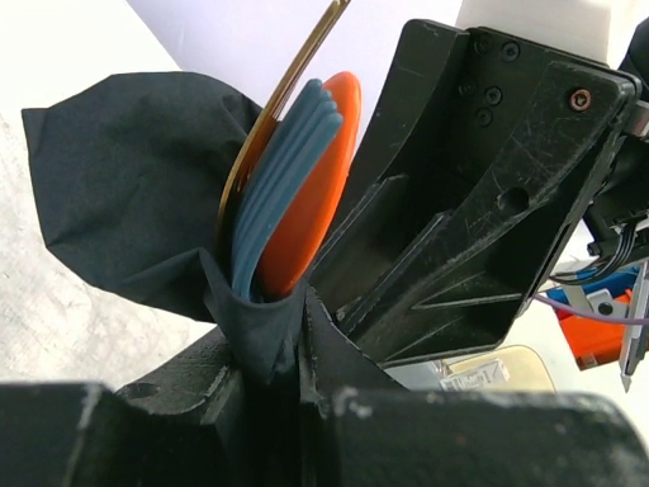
**Question:** how much further back is the point at (137,374) compared to the point at (275,135)
I need it in cm. Roughly is fine. Format: JSON
**Answer:** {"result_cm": 28}

**Question:** Work out how far the point at (162,123) is from the camera's viewpoint. I need it in cm. Roughly is fine. Format: JSON
**Answer:** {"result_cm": 10}

**Question:** Figure out whether the point at (174,322) or the point at (460,159) is nearer the camera. Format: JSON
**Answer:** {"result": "point at (460,159)"}

